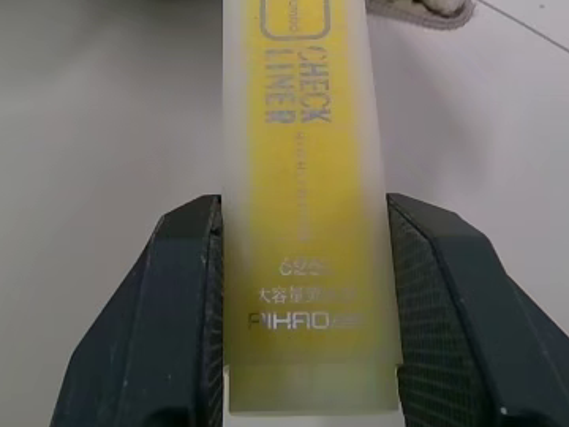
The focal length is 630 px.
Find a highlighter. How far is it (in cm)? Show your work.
Pixel: (302, 98)
Endpoints: (224, 119), (376, 114)
Apparent size = √((376 − 224)² + (119 − 114)²) = 152 px
Physical size ≈ 2.4 cm
Depth = focal length × physical size / apparent size = 630 × 2.4 / 152 = 9.9 cm
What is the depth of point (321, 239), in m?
0.09
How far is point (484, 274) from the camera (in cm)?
7.0
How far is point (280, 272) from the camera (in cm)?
8.6
